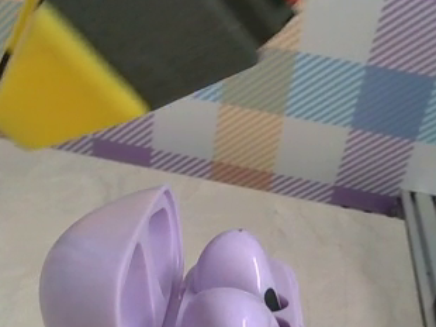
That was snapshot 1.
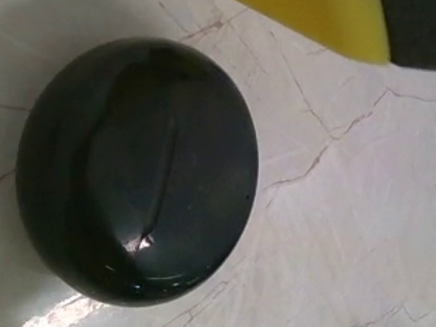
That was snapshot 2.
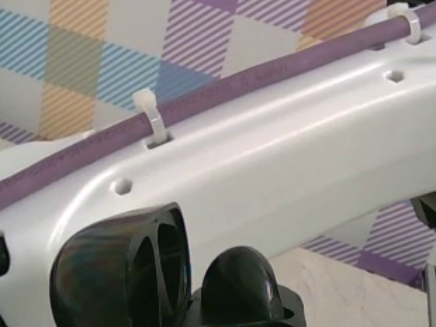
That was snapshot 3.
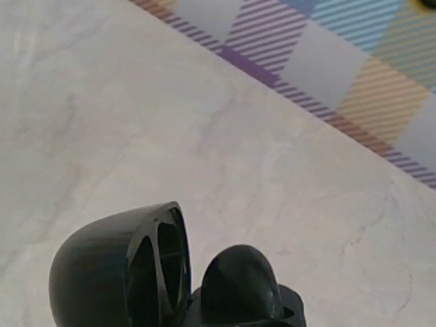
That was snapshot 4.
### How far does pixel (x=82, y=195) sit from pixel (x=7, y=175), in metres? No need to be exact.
0.05 m.

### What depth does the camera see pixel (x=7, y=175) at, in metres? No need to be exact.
0.39 m.

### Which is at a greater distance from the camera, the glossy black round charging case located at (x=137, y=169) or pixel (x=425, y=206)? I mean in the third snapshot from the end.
Pixel (x=425, y=206).

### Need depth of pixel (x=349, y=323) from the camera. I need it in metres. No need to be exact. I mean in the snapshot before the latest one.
0.61 m.

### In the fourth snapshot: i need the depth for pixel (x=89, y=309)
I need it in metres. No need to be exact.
0.07 m.

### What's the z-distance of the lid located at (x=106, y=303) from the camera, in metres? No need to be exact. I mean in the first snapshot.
0.06 m.

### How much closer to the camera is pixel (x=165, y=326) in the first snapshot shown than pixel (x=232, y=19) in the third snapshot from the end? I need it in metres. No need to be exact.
0.05 m.

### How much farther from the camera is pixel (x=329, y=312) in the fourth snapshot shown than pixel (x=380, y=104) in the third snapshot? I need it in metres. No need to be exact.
0.24 m.

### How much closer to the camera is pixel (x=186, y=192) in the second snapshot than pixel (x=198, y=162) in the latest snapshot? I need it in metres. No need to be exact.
0.40 m.

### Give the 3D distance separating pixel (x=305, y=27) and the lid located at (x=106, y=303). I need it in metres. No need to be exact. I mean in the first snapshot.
0.65 m.

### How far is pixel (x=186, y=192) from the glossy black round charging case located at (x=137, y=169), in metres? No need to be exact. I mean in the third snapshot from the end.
0.01 m.

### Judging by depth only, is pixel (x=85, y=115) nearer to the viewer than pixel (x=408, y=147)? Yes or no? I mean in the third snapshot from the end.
Yes.

